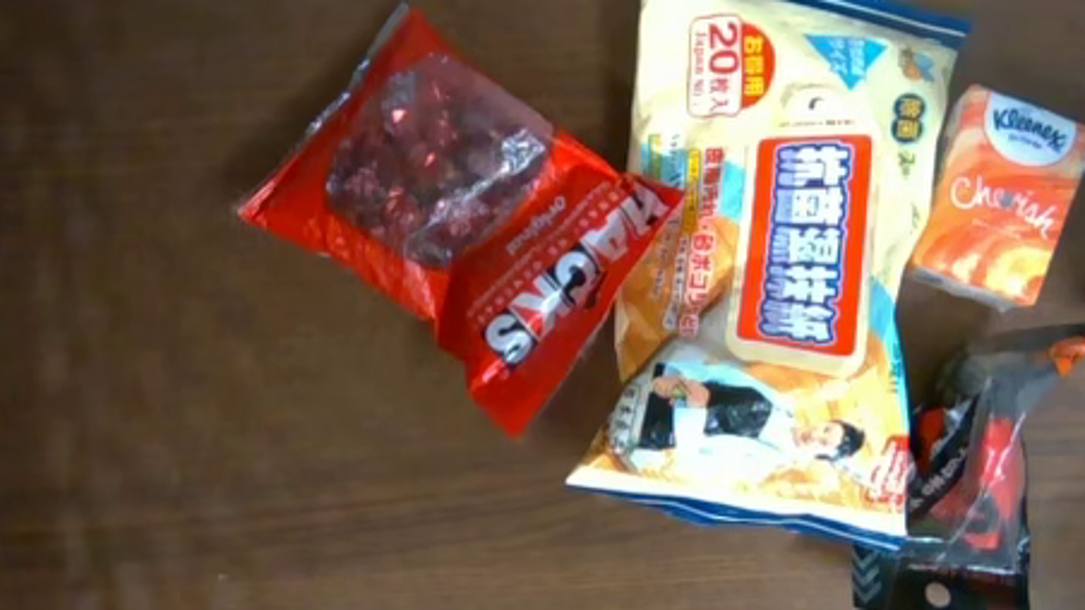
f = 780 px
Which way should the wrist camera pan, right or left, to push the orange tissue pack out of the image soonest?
left

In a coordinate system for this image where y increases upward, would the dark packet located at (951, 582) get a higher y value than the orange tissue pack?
no

